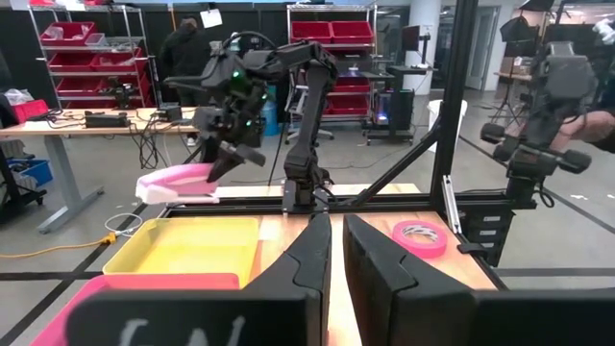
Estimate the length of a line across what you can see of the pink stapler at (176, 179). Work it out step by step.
Real span ≈ 6.4 cm
Edge pixels: (176, 165), (177, 202)
Span in pixels = √((177 − 176)² + (202 − 165)²) = 37 px
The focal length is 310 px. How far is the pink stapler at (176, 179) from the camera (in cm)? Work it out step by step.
Distance = focal length × real span / span in pixels = 310 × 6.4 / 37 = 53.6 cm
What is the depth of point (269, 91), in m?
0.60
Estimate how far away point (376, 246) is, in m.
0.08
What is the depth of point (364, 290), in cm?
7.9
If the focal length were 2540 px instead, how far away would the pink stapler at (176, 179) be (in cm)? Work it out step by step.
Distance = focal length × real span / span in pixels = 2540 × 6.4 / 37 = 439.4 cm
